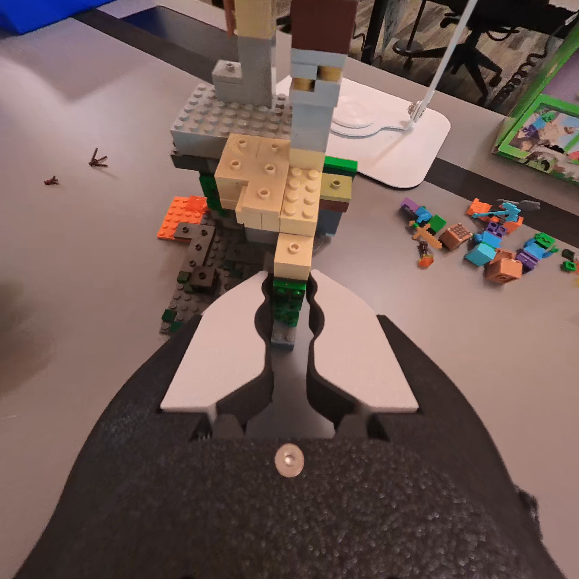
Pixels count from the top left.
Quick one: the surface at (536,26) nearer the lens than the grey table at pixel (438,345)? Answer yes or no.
no
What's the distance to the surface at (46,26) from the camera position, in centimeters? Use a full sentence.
The distance from the camera to the surface at (46,26) is 37.5 centimeters.
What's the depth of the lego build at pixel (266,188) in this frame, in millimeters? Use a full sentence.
From where the picture was taken, the lego build at pixel (266,188) is about 106 millimeters away.
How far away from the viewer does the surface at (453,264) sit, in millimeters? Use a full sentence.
The z-distance from the camera to the surface at (453,264) is 215 millimeters.
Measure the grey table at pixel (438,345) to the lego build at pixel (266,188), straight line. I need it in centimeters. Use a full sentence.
The direct distance between the grey table at pixel (438,345) and the lego build at pixel (266,188) works out to 16.7 centimeters.
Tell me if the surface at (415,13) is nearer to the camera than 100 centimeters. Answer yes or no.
no
